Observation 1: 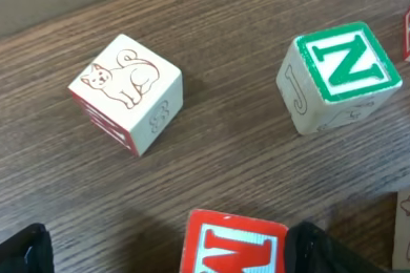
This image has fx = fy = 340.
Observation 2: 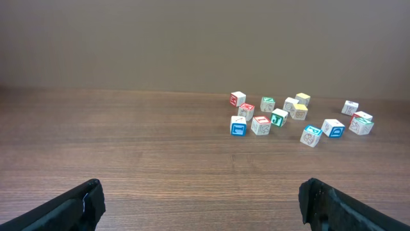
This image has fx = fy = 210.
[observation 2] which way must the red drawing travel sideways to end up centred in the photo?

left

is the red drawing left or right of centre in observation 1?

left

